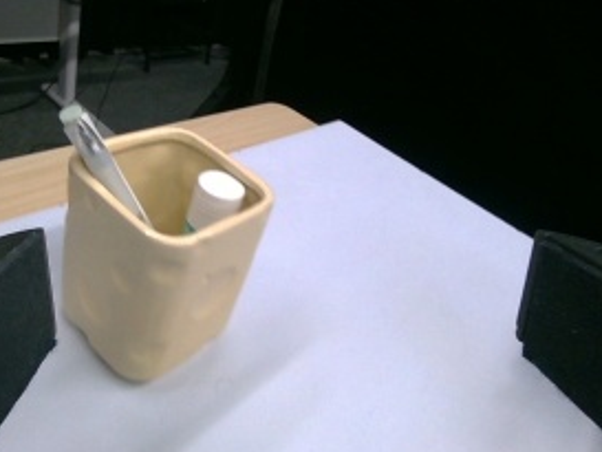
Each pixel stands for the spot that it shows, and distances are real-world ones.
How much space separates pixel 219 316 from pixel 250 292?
0.224ft

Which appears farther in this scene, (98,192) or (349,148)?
(349,148)

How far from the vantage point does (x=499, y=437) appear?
1.052 ft

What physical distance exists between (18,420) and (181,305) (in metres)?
0.099

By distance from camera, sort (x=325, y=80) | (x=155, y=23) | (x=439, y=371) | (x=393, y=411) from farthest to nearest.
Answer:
1. (x=155, y=23)
2. (x=325, y=80)
3. (x=439, y=371)
4. (x=393, y=411)

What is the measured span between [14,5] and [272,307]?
1568 mm

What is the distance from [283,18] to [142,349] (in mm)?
1388

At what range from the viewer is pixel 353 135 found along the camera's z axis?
0.606 m

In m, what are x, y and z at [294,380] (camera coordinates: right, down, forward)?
(-0.005, 0.094, 0.296)

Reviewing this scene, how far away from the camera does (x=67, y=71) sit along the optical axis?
1634 mm

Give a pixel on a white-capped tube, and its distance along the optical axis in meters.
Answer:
[217, 195], 0.240 meters

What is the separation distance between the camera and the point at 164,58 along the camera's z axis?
2439 millimetres

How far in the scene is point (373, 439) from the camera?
28.5cm

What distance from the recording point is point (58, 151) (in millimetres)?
424

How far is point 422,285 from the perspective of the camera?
1.365 feet

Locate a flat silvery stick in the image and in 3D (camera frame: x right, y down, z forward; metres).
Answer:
(104, 164), at (-0.089, -0.028, 0.208)

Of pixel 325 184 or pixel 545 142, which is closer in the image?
pixel 325 184

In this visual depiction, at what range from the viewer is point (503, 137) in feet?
3.591

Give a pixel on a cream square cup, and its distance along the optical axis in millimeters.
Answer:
(153, 281), 204 millimeters

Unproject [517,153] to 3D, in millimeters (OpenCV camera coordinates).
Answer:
(458, -157, 1082)
